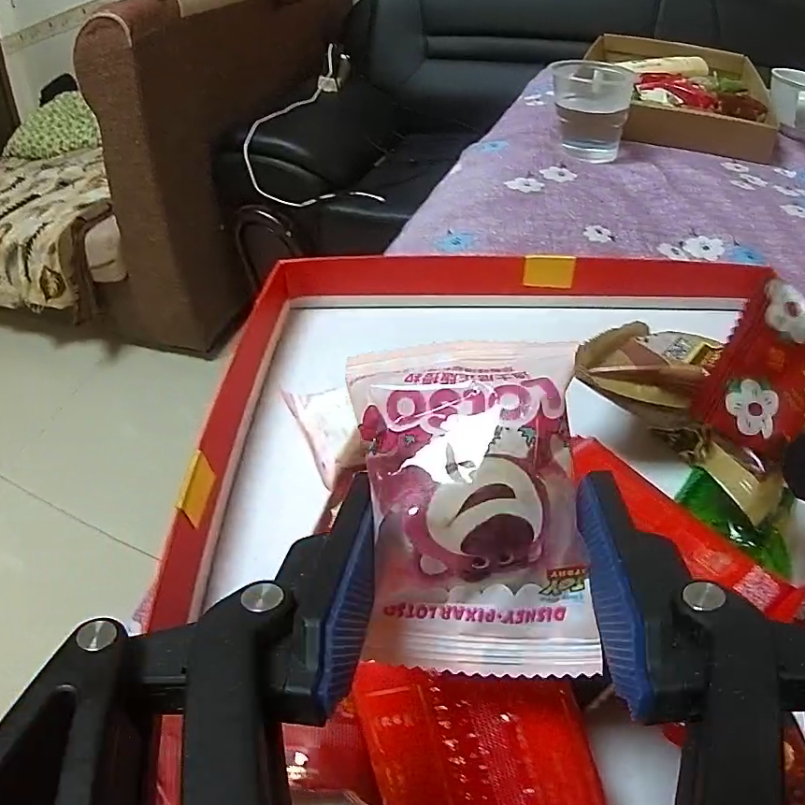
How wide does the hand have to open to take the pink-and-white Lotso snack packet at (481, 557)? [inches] 1.5 in
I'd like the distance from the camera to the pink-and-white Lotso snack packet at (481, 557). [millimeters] 102 mm
